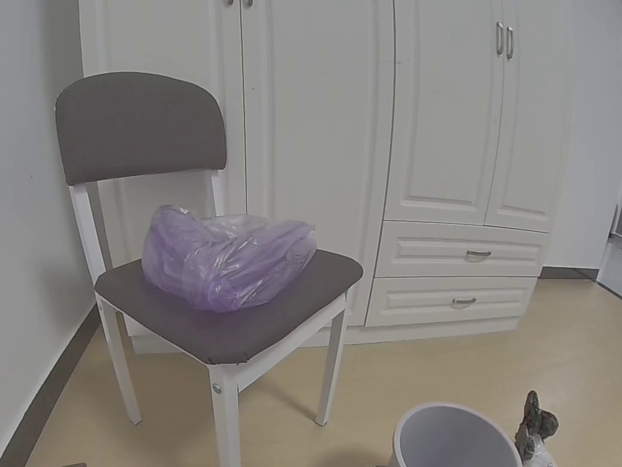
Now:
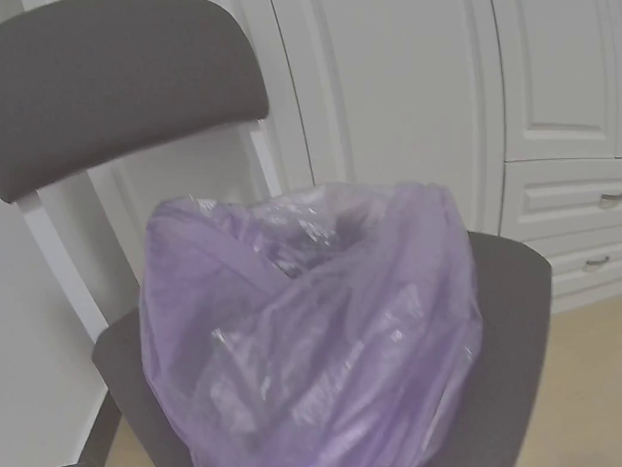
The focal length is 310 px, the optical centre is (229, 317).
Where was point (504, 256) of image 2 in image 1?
[337, 263]
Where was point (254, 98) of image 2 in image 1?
[219, 156]
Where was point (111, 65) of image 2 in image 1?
[143, 123]
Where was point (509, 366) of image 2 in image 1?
[308, 295]
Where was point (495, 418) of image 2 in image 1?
[292, 306]
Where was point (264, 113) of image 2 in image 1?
[223, 166]
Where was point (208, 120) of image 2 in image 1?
[188, 165]
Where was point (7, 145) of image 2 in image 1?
[80, 153]
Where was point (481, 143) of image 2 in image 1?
[366, 205]
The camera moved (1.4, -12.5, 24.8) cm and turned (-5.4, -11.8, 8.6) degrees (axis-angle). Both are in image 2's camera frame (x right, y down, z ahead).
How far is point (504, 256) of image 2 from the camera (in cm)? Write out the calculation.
Match in image 1: (337, 263)
Lens distortion: too large to triangulate
Estimated depth ~ 24.0 cm
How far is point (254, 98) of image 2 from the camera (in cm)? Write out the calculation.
Match in image 1: (219, 156)
Lens distortion: too large to triangulate
Estimated depth ~ 38.8 cm
